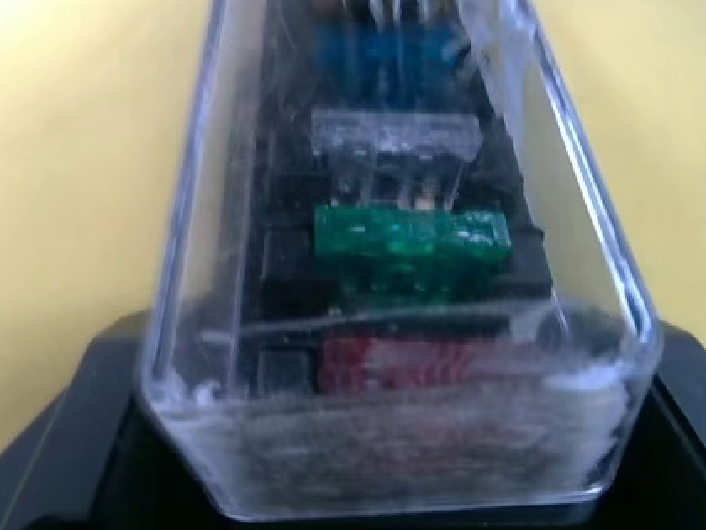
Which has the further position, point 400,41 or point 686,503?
point 400,41

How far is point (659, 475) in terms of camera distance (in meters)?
0.066

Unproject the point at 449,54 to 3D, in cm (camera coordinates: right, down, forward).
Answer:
(1.3, -2.7, 8.7)

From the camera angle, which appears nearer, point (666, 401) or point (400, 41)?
point (666, 401)

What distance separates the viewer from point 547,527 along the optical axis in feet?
0.226

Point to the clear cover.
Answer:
[214,197]

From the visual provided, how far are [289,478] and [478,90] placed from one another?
0.053m

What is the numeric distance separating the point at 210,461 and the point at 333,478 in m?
0.012

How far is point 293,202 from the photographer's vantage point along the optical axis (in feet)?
0.252

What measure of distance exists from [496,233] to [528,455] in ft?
0.071

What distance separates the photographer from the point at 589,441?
62mm

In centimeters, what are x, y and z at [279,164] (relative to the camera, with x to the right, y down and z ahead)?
(-0.9, -1.2, 8.1)

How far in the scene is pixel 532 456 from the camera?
62mm

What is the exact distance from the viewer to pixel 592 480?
0.217 feet

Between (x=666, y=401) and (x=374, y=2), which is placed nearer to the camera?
(x=666, y=401)

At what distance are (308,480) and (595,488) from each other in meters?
0.029

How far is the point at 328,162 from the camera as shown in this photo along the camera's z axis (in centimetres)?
8.1

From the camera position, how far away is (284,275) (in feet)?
0.222
